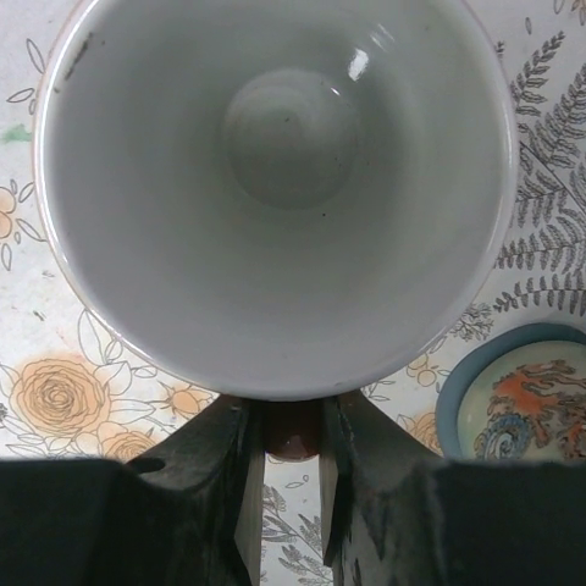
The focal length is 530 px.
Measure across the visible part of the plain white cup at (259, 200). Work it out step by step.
Physical span ≈ 8.2 cm
Opposite edges: (39, 200), (512, 200)
Apparent span = 512 - 39 = 473 px
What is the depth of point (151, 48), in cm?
9.3
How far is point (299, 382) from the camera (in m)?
0.106
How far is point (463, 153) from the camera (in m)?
0.101
